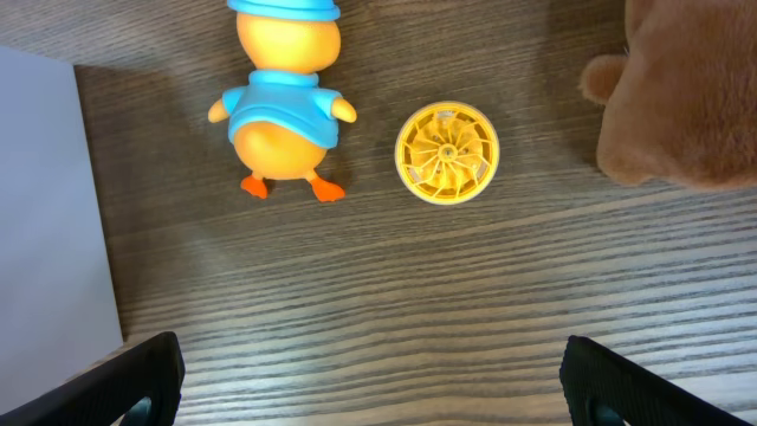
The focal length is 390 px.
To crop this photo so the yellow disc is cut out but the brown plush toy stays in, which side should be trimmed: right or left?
left
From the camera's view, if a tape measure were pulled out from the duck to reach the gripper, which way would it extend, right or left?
right
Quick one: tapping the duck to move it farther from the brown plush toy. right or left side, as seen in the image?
right
